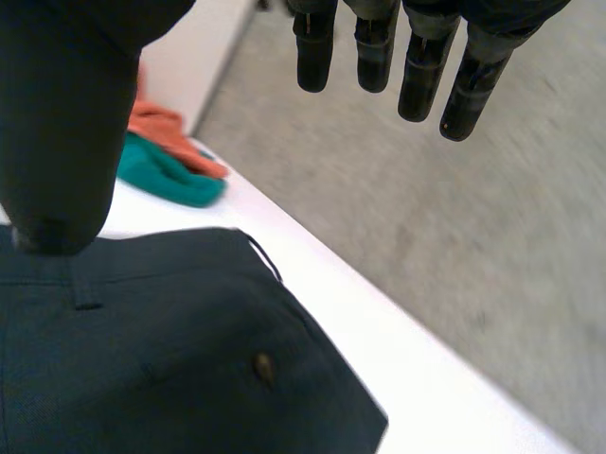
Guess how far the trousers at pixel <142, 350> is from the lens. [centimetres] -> Roughly 27.6 cm
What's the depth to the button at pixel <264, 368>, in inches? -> Roughly 13.0 in
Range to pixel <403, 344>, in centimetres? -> Roughly 54.3 cm
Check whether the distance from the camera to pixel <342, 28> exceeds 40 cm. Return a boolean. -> True
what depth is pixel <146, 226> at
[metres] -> Roughly 0.445 m
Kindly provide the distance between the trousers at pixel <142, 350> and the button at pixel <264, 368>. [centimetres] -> Roughly 10.6 cm
